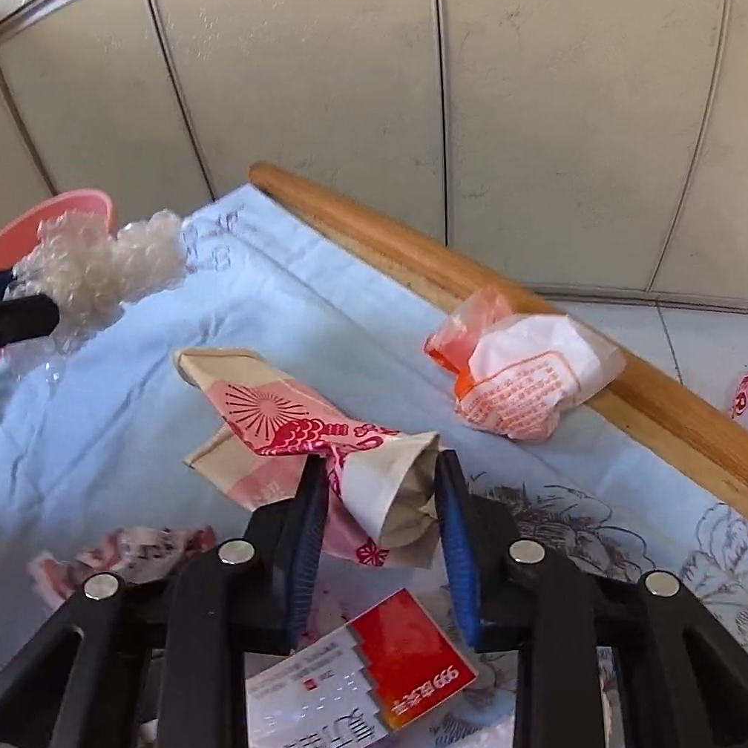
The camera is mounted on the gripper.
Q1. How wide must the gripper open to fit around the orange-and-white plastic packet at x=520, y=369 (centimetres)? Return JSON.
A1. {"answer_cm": 5.6}

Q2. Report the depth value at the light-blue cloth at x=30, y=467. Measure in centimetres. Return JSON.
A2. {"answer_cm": 19.7}

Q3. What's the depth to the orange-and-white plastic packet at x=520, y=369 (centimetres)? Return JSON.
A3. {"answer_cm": 15.6}

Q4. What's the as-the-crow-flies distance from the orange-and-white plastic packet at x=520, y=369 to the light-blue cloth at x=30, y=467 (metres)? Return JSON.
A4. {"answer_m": 0.258}

